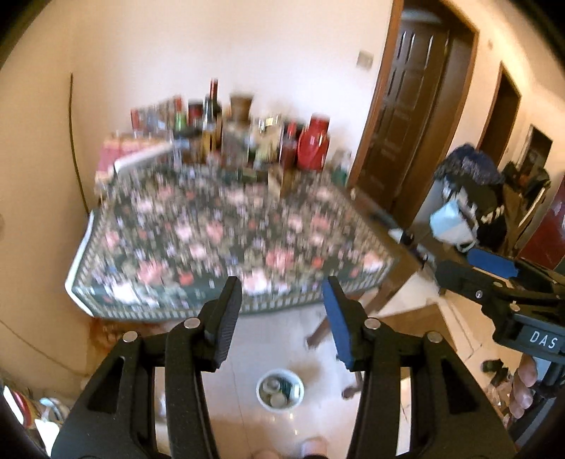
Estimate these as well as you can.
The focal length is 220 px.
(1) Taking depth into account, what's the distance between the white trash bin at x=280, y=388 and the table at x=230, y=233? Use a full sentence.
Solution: The straight-line distance between the white trash bin at x=280, y=388 and the table at x=230, y=233 is 726 mm.
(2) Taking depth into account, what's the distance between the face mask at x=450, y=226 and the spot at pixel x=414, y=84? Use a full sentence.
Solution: The straight-line distance between the face mask at x=450, y=226 and the spot at pixel x=414, y=84 is 1187 mm.
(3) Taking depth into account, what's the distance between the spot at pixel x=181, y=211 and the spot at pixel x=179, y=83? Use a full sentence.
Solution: The straight-line distance between the spot at pixel x=181, y=211 and the spot at pixel x=179, y=83 is 601 mm.
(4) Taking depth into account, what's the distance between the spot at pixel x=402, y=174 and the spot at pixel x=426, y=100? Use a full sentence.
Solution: The straight-line distance between the spot at pixel x=402, y=174 and the spot at pixel x=426, y=100 is 713 mm.
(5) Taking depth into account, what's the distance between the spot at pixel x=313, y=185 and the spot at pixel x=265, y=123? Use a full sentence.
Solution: The straight-line distance between the spot at pixel x=313, y=185 and the spot at pixel x=265, y=123 is 406 mm.
